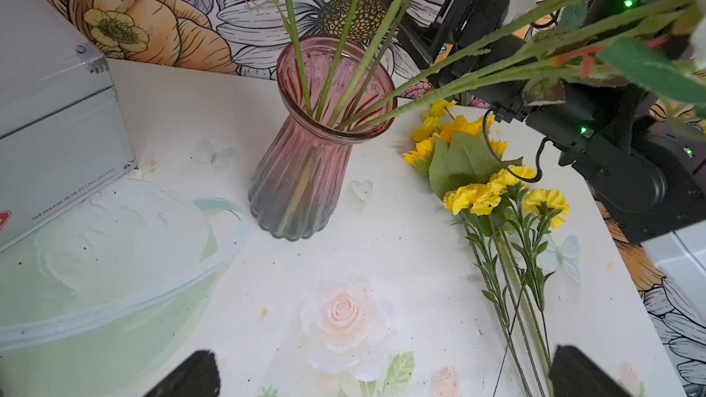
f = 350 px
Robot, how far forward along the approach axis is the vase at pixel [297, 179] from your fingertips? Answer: Approximately 227 mm.
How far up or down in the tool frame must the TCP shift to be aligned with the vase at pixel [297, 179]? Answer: 63 mm down.
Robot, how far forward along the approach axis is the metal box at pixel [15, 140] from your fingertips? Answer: Approximately 171 mm.
